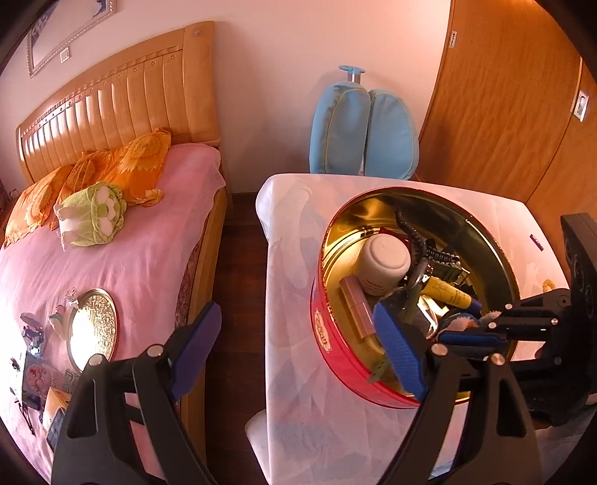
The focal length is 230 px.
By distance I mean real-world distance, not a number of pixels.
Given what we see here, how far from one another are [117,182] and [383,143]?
1.001m

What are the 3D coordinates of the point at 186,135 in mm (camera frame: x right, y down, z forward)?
(-500, -495, 866)

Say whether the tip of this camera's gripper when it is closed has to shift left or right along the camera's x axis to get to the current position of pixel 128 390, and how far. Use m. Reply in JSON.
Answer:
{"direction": "left", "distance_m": 0.063}

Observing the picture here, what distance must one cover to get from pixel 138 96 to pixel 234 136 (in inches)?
21.68

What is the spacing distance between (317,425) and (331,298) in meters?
0.146

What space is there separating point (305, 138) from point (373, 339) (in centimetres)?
108.3

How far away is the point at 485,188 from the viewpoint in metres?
0.644

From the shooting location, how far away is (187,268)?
69.1 centimetres

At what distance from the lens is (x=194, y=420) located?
0.524 meters

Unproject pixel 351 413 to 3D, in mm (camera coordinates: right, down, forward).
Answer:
(56, 172, 182)

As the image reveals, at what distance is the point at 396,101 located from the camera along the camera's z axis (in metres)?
0.640

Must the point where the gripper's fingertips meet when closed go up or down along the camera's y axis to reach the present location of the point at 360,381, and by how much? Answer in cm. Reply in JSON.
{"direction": "down", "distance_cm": 7.6}

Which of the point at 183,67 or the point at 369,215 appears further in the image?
the point at 183,67

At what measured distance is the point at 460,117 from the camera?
700 mm

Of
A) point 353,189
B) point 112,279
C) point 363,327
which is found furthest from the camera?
point 112,279

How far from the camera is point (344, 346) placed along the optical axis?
0.154 meters

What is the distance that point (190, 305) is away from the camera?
701mm

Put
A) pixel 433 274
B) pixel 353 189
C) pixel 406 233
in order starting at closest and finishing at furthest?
1. pixel 433 274
2. pixel 406 233
3. pixel 353 189

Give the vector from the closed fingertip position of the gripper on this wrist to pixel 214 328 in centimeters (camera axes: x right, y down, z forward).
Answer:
(-4.1, 0.7, -2.7)

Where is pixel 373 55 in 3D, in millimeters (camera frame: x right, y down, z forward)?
(346, -851, 720)

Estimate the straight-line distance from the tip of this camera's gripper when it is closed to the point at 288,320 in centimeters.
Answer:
12.7

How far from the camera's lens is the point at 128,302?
45.1cm

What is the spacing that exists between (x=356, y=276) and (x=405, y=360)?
0.614ft

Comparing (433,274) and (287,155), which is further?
(287,155)

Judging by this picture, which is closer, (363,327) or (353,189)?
(363,327)

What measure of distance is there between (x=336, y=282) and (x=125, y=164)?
91.4cm

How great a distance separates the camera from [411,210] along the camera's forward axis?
300mm
